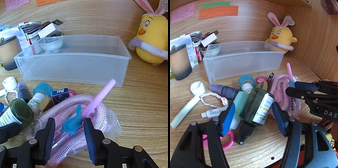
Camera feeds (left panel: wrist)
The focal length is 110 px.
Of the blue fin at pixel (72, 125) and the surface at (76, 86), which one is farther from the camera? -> the surface at (76, 86)
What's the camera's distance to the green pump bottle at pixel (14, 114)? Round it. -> 11 cm
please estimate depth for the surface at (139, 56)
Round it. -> 36 cm
